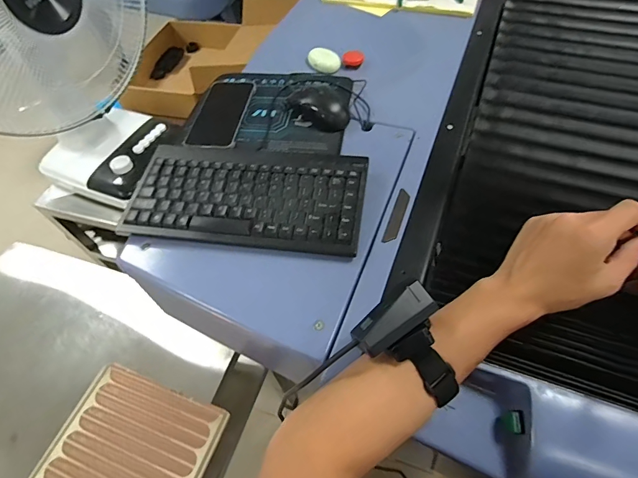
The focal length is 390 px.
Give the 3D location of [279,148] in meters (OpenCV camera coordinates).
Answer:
(-0.057, -0.132, 0.561)

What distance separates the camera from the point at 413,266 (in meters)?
0.43

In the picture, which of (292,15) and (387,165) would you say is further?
(292,15)

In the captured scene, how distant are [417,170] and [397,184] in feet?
0.12

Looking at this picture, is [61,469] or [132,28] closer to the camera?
[61,469]

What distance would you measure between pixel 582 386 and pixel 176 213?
46.4 cm

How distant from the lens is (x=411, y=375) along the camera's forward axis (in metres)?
0.31

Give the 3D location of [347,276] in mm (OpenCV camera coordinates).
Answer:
(32, 41, 430)

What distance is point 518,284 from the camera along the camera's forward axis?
1.096 ft

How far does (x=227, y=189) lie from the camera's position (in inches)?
19.34

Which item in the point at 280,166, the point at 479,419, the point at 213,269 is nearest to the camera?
the point at 479,419

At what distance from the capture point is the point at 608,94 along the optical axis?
1.921ft

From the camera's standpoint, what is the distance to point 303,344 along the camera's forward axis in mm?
389

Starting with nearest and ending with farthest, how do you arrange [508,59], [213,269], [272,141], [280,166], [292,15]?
[213,269], [280,166], [272,141], [508,59], [292,15]

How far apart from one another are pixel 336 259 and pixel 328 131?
0.744 feet

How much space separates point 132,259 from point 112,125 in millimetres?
661

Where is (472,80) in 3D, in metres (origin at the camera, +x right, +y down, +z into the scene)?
(0.250, -0.259, 0.624)

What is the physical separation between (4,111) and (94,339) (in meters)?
0.46

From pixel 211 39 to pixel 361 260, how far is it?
1.19 m

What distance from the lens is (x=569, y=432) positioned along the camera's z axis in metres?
0.37

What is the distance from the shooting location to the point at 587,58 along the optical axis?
0.66 meters

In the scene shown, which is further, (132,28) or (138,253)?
(132,28)

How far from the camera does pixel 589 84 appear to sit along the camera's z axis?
60.7cm
